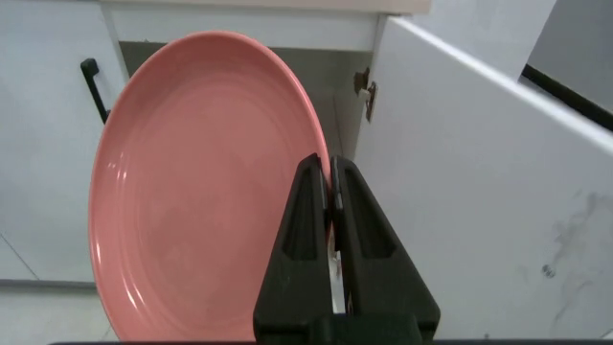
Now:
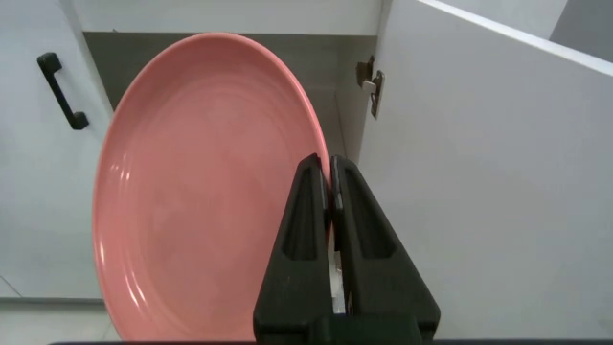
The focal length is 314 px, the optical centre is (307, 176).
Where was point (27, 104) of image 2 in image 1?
[64, 102]
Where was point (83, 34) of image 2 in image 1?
[119, 43]
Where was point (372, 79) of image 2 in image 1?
[367, 88]
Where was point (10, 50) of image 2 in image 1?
[56, 55]
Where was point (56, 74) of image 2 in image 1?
[94, 77]
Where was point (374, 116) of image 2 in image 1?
[369, 121]
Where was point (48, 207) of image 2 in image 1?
[72, 195]
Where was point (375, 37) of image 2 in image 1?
[371, 53]
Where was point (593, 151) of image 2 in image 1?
[518, 150]
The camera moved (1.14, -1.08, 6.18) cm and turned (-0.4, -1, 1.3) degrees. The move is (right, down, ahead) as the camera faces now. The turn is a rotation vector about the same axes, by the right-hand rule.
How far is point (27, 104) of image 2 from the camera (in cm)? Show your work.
Match in image 1: (64, 102)
Lens distortion: too large to triangulate
Estimated depth ≈ 41.2 cm
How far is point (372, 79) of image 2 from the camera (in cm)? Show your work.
Match in image 1: (367, 88)
Lens distortion: small
With the camera's turn undone = (367, 88) rotated by (0.4, 1, -1.3) degrees = (371, 84)
Parallax in y = 84 - 79 = 5 px, too small to triangulate
Estimated depth ≈ 40.3 cm
